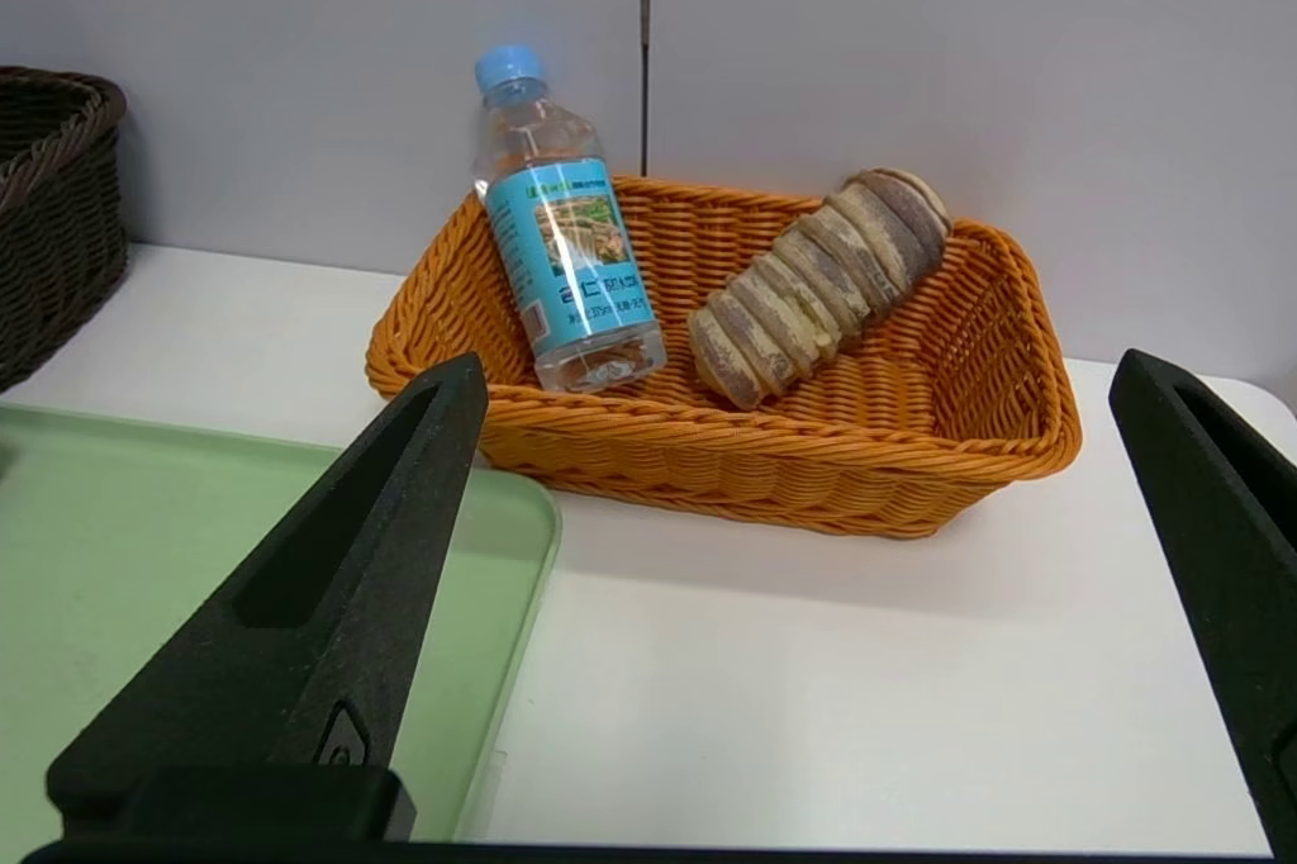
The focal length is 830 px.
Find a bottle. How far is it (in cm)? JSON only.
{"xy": [546, 194], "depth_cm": 38.3}
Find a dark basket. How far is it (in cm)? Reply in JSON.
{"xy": [17, 238], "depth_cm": 39.1}
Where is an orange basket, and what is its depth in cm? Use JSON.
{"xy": [850, 460], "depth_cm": 31.4}
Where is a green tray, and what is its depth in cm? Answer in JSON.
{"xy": [113, 513], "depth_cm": 36.9}
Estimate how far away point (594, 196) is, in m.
0.393
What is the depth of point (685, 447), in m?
0.320
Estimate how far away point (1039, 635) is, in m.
0.365
